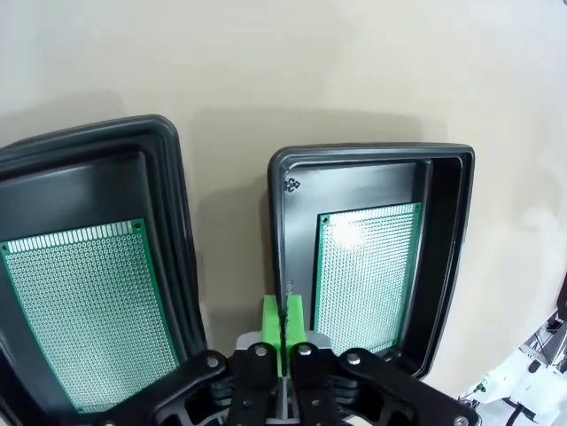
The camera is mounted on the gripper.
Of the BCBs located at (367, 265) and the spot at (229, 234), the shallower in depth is the spot at (229, 234).
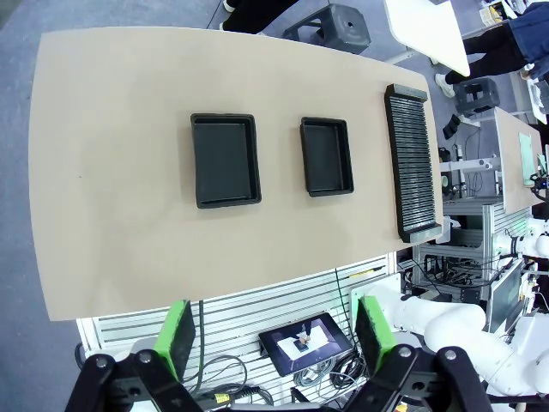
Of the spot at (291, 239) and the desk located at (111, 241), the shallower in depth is the desk located at (111, 241).
